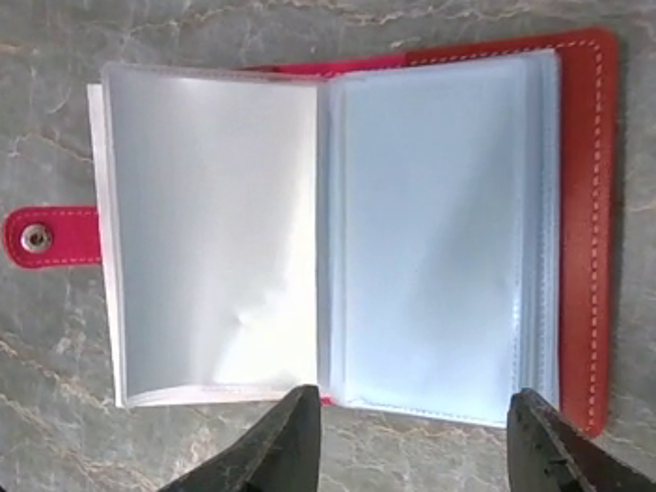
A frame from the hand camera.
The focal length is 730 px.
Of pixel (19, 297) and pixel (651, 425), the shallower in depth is pixel (651, 425).
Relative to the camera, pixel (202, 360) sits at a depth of 0.230 metres.
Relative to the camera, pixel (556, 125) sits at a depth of 0.180 metres.
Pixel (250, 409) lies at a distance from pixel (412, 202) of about 0.100 metres.
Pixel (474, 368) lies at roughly 0.191 metres from the camera.
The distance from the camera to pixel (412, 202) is 0.200 metres.
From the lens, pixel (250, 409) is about 0.253 metres away.
